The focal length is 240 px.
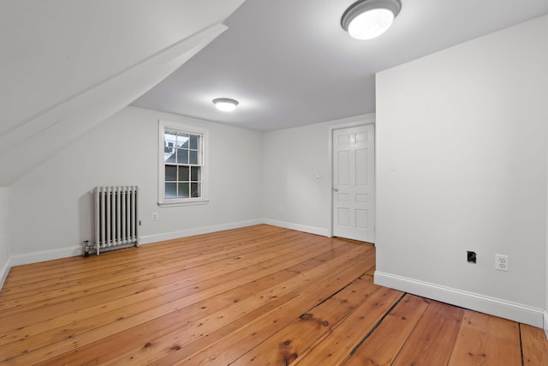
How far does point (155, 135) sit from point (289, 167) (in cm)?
279

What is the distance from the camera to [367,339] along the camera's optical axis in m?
1.66

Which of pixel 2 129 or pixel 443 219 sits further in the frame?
pixel 443 219

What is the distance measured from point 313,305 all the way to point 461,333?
1.07 meters

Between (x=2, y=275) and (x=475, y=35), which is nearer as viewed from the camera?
(x=475, y=35)

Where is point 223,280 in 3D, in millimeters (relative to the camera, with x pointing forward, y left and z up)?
(2605, 548, -1049)

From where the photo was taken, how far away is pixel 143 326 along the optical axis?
5.85ft

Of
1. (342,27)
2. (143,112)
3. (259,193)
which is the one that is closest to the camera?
(342,27)

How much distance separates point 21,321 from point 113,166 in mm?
2435

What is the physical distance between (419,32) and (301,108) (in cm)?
220

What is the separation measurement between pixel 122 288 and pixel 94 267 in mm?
902

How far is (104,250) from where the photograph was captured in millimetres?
3631

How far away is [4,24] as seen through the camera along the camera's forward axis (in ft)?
1.28

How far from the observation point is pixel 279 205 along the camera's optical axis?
5.71m

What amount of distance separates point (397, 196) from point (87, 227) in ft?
13.6

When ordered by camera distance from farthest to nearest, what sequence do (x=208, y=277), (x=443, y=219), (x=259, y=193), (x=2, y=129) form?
(x=259, y=193)
(x=208, y=277)
(x=443, y=219)
(x=2, y=129)

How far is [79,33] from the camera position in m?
0.53

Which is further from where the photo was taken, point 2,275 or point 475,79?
point 2,275

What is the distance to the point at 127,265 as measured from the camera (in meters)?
3.06

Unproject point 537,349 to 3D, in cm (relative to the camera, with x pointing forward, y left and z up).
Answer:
(157, -171, -108)

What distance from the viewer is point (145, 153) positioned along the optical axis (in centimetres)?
412

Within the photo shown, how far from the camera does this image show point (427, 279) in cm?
228

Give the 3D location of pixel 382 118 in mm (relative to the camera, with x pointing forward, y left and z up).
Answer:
(2551, -1140, 676)
